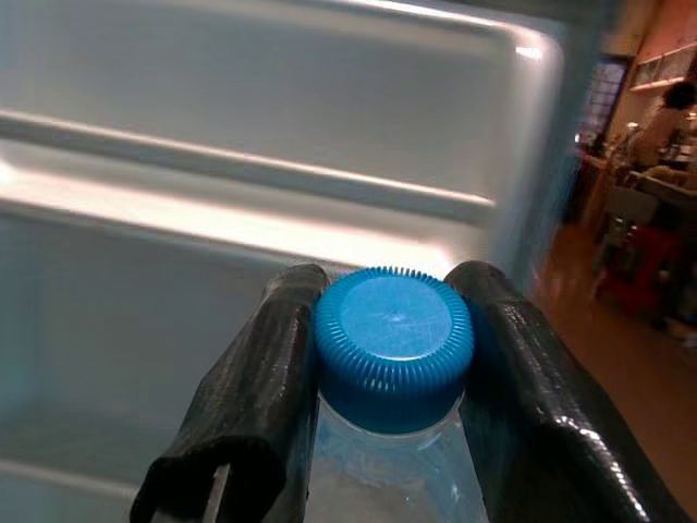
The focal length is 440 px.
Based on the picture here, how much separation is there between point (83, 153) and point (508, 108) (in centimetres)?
23.9

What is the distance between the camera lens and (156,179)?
0.247m

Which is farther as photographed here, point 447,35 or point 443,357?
point 447,35

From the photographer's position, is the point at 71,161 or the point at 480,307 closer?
the point at 480,307

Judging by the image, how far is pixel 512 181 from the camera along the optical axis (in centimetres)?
24.7

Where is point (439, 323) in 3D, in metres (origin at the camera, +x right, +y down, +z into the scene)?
(0.016, 0.012, 0.077)

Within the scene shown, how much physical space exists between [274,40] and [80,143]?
4.82 inches

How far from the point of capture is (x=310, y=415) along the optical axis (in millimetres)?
69

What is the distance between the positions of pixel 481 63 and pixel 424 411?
0.736 feet

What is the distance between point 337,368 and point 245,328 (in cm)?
1.6

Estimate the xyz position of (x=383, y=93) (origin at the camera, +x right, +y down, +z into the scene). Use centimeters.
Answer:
(2.1, -9.2, 25.1)

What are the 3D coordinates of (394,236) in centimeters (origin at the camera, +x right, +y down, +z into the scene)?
(2.6, -1.0, 23.8)

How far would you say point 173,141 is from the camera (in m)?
0.270

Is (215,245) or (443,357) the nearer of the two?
(443,357)

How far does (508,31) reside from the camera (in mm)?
240

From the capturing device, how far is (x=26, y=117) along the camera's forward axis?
0.244m

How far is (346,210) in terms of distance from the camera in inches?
9.50

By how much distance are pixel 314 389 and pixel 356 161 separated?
206 mm

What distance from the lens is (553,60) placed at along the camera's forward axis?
0.784 feet

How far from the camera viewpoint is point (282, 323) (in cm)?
7.1

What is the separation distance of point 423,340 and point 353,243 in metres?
0.164
